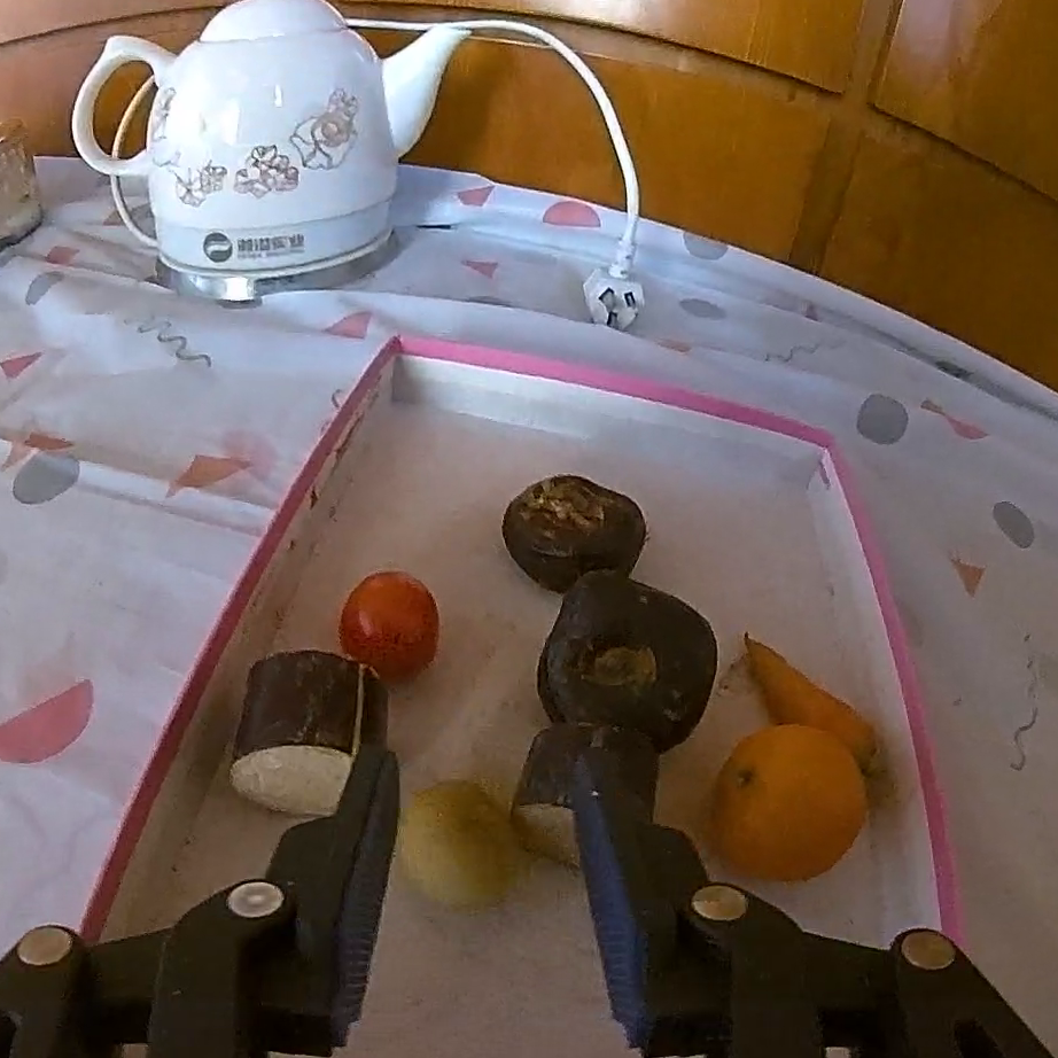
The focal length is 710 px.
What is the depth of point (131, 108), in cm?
36.3
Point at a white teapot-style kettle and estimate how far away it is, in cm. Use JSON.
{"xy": [271, 134], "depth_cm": 28.8}
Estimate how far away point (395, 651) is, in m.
0.176
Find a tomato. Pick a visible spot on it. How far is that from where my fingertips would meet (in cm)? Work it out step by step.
Where the fingertips would meet: at (479, 762), depth ≈ 13.1 cm
Tomato: at (388, 622), depth ≈ 17.5 cm
Ahead = object depth − fingertip depth = 17.5 − 13.1 = 4.4 cm
Right of the fingertips ≈ -2.3 cm
Down from the fingertips ≈ -2.4 cm
Straight-line distance = √(ahead² + right² + down²) = √(4.4² + (-2.3)² + (-2.4)²) = 5.5 cm
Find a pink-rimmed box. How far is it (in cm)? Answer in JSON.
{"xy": [775, 554], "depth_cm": 24.4}
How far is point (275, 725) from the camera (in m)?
0.141
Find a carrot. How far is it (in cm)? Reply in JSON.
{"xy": [816, 699], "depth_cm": 18.4}
